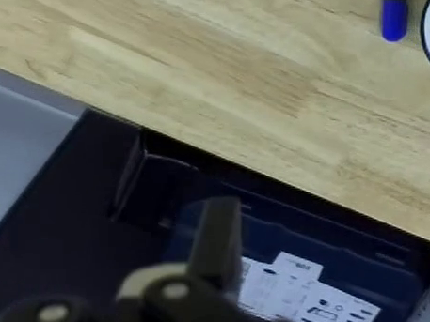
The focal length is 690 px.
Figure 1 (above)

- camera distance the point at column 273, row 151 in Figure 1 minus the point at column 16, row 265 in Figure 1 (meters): -0.495
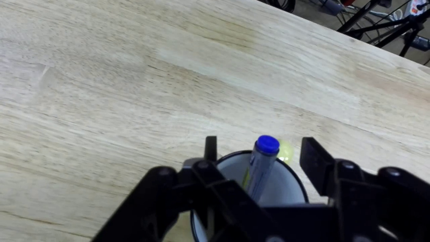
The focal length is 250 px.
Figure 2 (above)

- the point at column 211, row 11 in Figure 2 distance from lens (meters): 0.329
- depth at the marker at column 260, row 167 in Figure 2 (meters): 0.184
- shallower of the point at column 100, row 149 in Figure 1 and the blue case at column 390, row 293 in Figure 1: blue case at column 390, row 293 in Figure 1
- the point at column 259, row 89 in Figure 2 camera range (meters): 0.314
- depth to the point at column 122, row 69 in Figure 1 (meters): 0.612
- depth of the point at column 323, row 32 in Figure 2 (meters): 0.360
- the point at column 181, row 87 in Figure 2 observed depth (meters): 0.293
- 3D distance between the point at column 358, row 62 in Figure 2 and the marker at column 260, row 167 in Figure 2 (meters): 0.275
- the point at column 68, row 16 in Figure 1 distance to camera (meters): 0.594
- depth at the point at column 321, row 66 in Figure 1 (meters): 0.566
